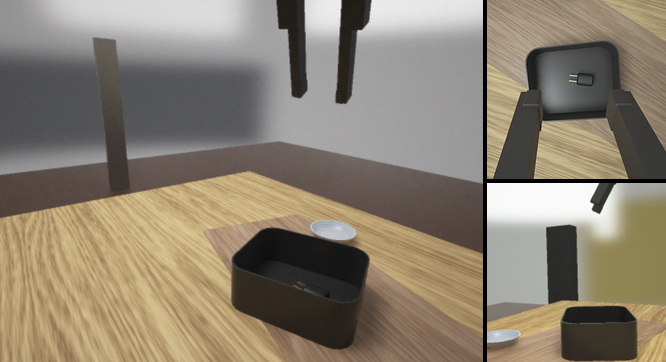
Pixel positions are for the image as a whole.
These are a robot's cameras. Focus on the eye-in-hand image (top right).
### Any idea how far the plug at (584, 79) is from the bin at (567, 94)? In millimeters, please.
58 mm

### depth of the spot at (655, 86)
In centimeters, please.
43.9 cm

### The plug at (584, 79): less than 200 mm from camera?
No

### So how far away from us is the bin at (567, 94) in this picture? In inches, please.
17.2 in

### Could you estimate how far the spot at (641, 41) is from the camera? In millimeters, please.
430 mm

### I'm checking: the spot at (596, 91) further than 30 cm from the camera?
Yes

